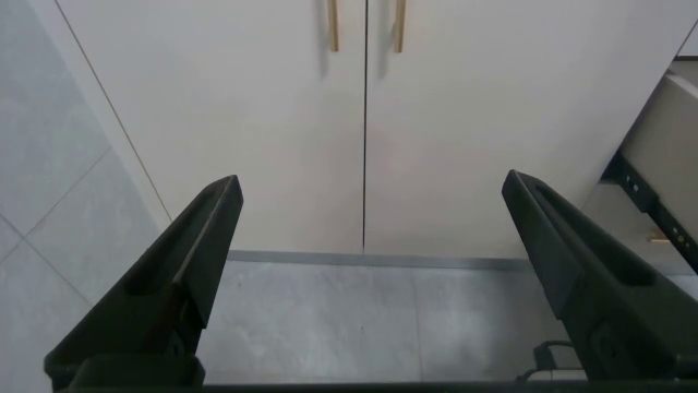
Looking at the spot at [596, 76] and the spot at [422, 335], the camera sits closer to the spot at [596, 76].
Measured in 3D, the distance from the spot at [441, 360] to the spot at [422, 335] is 5.9 centimetres.
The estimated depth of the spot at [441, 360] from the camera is 68.9 centimetres.
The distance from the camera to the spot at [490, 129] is 53.0 centimetres.
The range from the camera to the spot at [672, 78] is 46.9 centimetres.
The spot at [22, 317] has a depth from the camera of 44.8 centimetres.
